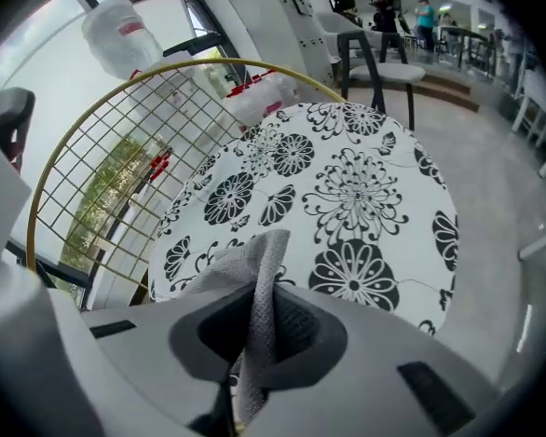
Report the depth value at the surface at [306, 89]. 1.073 m
Compute the norm of the vector from the seat at [361, 178] to the surface at [252, 108]. 1.087 m
The seat at [361, 178] is how far from the camera? 0.166 m
Which object lies further away from the lens, the surface at [252, 108] or the surface at [267, 285]? The surface at [252, 108]
Camera-to-surface at [366, 193] range? 0.157 m
how far away is the surface at [379, 259] from the camera in this shot 0.124 m
